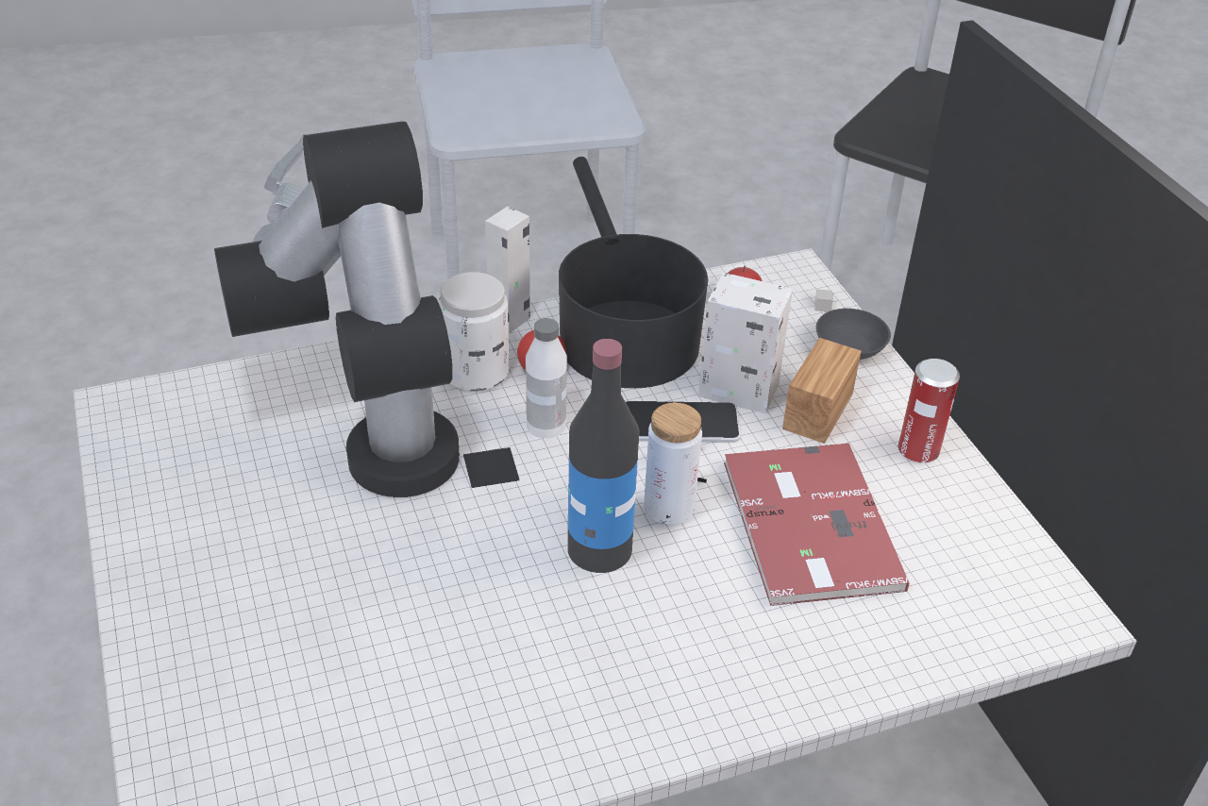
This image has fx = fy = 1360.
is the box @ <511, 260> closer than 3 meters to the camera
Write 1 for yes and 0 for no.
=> 1
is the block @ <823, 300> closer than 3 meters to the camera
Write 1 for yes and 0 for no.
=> 1
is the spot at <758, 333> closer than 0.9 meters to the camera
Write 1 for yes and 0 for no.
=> 0
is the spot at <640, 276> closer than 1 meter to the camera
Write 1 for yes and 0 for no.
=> 0
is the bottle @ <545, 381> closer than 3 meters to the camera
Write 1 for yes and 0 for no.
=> 1
